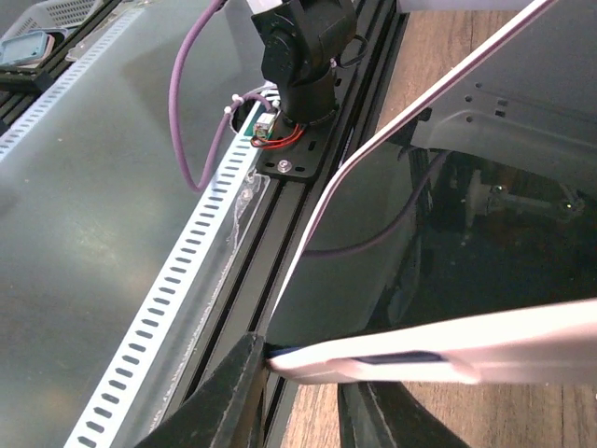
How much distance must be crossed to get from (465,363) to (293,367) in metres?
0.04

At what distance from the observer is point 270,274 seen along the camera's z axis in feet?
1.11

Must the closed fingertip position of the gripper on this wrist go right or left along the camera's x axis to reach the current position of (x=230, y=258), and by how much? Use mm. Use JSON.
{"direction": "left", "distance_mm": 65}

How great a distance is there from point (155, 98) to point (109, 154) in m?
0.11

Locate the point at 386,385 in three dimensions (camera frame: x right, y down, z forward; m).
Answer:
(0.016, 0.029, 0.066)

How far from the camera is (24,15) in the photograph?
1.02m

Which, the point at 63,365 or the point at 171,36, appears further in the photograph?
the point at 171,36

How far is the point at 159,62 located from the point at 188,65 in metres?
0.06

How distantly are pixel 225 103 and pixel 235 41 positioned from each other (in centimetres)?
14.8

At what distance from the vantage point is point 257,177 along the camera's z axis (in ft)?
1.32

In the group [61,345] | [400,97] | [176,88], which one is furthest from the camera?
[400,97]

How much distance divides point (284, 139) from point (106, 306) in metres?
0.25

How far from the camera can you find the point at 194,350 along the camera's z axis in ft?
1.02

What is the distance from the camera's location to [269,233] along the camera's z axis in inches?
14.26

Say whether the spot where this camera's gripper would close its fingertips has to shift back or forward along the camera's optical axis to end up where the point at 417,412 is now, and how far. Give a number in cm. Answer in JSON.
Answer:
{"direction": "back", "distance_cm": 3.7}

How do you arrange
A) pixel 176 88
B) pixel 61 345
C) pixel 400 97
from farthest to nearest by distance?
1. pixel 400 97
2. pixel 61 345
3. pixel 176 88

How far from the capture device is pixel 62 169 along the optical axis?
1.554ft

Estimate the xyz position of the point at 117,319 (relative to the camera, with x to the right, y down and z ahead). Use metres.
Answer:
(-0.169, 0.090, 0.340)

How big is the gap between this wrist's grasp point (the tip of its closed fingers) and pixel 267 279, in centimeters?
24.2

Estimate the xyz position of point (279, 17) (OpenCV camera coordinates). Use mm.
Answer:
(-15, -178, 312)

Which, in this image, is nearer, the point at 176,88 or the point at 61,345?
the point at 176,88

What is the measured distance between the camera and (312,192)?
381mm

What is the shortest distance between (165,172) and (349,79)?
252 mm

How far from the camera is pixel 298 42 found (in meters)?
0.32

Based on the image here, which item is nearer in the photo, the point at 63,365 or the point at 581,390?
the point at 581,390

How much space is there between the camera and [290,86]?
37.3 cm

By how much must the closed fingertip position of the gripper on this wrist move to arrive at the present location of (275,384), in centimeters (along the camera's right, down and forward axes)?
(-1.8, 9.2, 19.1)
